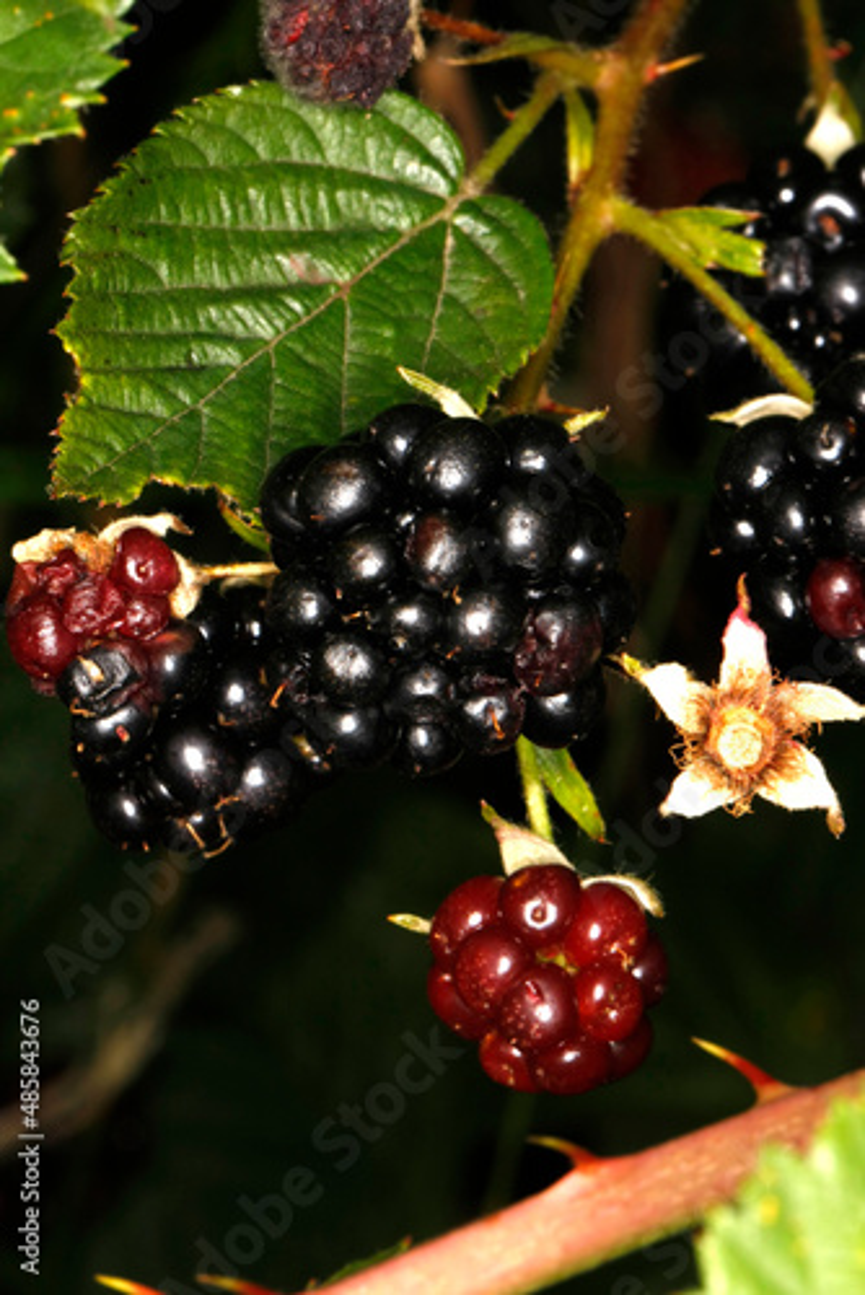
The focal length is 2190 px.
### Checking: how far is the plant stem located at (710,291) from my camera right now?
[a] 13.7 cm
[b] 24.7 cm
a

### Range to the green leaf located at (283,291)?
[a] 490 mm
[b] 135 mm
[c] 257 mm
b

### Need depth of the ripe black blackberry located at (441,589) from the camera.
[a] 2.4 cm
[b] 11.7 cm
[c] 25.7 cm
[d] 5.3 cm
b

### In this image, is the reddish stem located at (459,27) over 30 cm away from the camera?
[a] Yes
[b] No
b

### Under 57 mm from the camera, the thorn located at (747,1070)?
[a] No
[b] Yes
a

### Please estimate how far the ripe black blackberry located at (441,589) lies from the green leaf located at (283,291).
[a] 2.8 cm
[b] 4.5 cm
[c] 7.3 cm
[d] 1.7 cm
a

